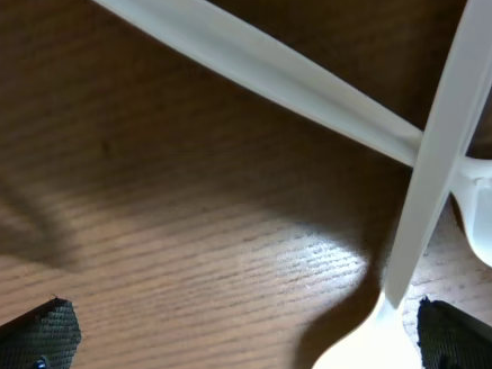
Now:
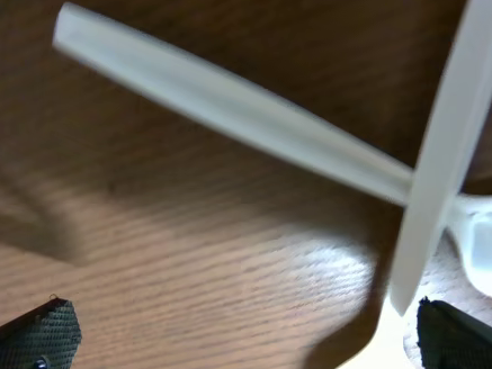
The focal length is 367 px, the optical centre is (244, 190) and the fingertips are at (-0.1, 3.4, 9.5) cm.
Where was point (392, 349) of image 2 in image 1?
[390, 325]
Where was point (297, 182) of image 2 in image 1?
[301, 143]
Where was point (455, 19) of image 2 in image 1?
out of view
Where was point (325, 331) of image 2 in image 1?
[323, 307]
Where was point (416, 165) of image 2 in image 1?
[425, 127]
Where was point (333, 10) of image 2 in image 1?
out of view
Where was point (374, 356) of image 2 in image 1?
[372, 332]
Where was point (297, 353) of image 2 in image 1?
[293, 331]
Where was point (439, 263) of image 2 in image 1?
[441, 234]
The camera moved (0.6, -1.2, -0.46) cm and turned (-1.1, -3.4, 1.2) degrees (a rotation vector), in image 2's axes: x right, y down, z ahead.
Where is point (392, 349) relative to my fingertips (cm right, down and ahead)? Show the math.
In image 1: (390, 325)
Lens distortion: small
Without the rotation = (390, 325) rotated by (1.1, 3.4, -1.2) degrees = (418, 317)
Parallax in y = 317 - 349 = -32 px
Pixels from centre = 317 - 190 = 127 px
Depth = (focal length * move down - pixels from centre * move ahead) / parallax = (367 * (-1.2) - 127 * (-0.46)) / (-32) = (-440.4 - (-58.42)) / (-32) = -381.98 / (-32) = 11.9 cm
Right of the camera = (x - centre x) * depth / focal length = (392 - 244) * 11.9 / 367 = 4.8 cm
Down from the camera = (y - centre y) * depth / focal length = (349 - 190) * 11.9 / 367 = 5.2 cm
From the fingertips = (right, down, depth) - fingertips = (4.8, 5.2, 11.9) - (-0.1, 3.4, 9.5) = (4.9, 1.8, 2.4) cm
Would the fingertips close on that exact spot? no
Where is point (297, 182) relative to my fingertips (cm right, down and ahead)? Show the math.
In image 1: (301, 143)
Lens distortion: small
Without the rotation = (301, 143) rotated by (1.1, 3.4, -1.2) degrees = (323, 134)
Parallax in y = 134 - 182 = -48 px
Pixels from centre = 134 - 190 = -56 px
Depth = (focal length * move down - pixels from centre * move ahead) / parallax = (367 * (-1.2) - (-56) * (-0.46)) / (-48) = (-440.4 - 25.76) / (-48) = -466.16 / (-48) = 9.7 cm
Right of the camera = (x - centre x) * depth / focal length = (297 - 244) * 9.7 / 367 = 1.4 cm
Down from the camera = (y - centre y) * depth / focal length = (182 - 190) * 9.7 / 367 = -0.2 cm
From the fingertips = (right, down, depth) - fingertips = (1.4, -0.2, 9.7) - (-0.1, 3.4, 9.5) = (1.5, -3.6, 0.2) cm
Would the fingertips close on that exact spot? no
